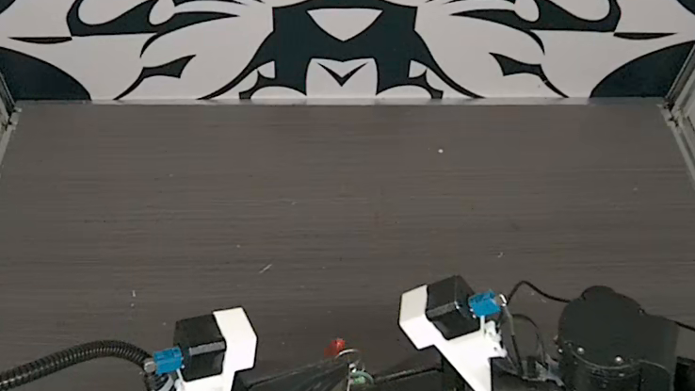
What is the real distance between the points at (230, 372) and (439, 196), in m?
0.725
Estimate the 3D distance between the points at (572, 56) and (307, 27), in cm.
44.7
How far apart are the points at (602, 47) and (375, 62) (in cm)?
37.8
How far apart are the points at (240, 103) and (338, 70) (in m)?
0.185
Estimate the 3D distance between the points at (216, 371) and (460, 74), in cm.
90.2
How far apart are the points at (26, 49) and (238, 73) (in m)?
0.355
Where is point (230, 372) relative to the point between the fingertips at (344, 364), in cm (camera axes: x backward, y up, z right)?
8.0, 1.5, -7.7
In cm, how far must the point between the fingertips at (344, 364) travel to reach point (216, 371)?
12.0
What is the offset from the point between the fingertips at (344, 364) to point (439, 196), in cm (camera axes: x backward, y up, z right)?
-59.2, 11.0, 17.7
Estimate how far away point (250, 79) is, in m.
1.240
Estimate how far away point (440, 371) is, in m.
0.528
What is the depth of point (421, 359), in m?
0.535
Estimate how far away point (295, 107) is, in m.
1.273
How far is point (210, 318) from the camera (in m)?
0.463
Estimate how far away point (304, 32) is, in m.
1.172
